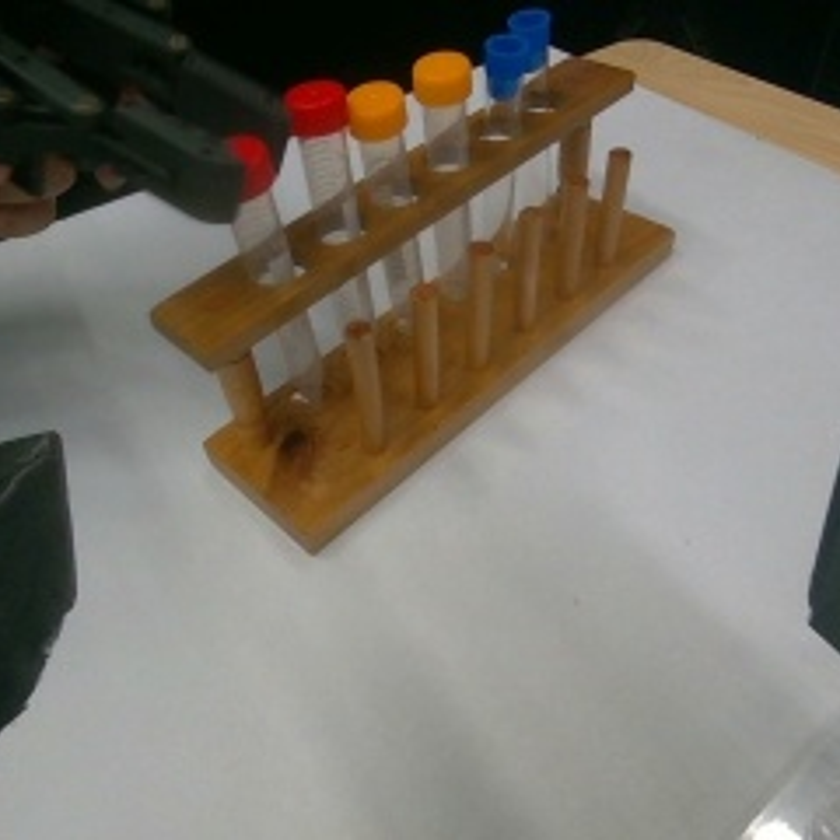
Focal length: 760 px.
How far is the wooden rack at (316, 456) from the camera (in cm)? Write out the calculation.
True span ~ 20.7 cm
Opposite edges: (206, 445), (624, 195)
Apparent span = sqrt((624 - 206)**2 + (445 - 195)**2) = 487 px
Depth = focal length * true span / apparent span = 760 * 20.7 / 487 = 32.3 cm
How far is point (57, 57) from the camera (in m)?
0.257
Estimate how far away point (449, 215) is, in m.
0.303
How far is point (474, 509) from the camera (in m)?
0.289
